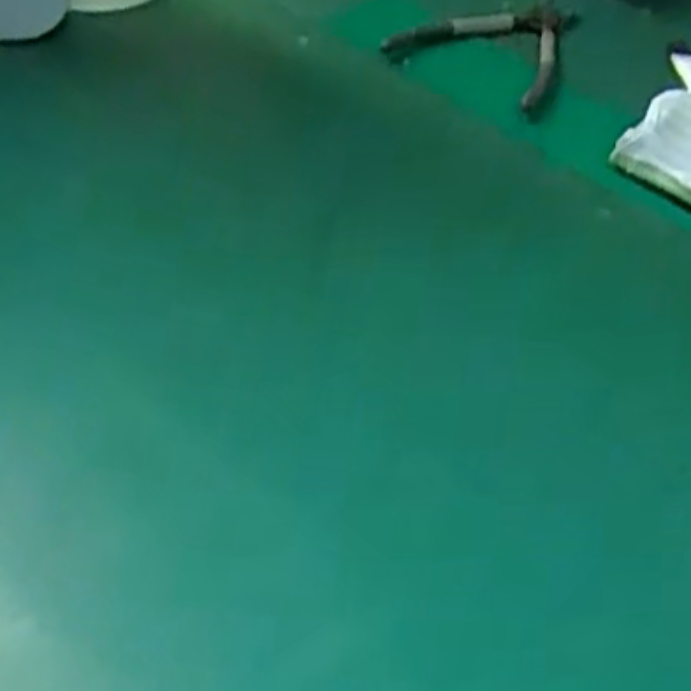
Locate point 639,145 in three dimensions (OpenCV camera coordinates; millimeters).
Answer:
(160, -109, 579)

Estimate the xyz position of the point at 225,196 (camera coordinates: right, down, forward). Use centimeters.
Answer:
(-6.0, -7.5, 53.7)

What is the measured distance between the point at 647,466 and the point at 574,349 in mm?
73

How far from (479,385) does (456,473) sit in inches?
1.82

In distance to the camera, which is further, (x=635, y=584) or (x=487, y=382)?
(x=487, y=382)

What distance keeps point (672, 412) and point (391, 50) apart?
30.5 centimetres

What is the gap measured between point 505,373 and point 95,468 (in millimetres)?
202

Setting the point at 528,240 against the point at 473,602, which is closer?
the point at 473,602

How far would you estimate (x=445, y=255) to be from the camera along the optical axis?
53.7cm

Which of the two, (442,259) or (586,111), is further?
(586,111)

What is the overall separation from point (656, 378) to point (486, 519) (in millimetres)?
111

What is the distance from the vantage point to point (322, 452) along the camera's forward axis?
0.487m

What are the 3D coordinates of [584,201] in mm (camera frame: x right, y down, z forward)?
(127, -76, 561)

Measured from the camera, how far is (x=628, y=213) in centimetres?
56.8

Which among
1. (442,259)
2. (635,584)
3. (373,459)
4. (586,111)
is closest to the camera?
(635,584)

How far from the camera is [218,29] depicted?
0.673 metres

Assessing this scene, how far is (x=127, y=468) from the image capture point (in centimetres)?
49.8

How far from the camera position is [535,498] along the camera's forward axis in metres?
0.467

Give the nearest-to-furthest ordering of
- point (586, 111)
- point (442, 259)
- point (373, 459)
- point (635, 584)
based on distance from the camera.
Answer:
1. point (635, 584)
2. point (373, 459)
3. point (442, 259)
4. point (586, 111)

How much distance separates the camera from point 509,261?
540 millimetres

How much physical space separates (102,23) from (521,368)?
0.371 m

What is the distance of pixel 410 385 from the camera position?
0.499 meters

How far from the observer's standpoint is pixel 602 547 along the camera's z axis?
17.58 inches
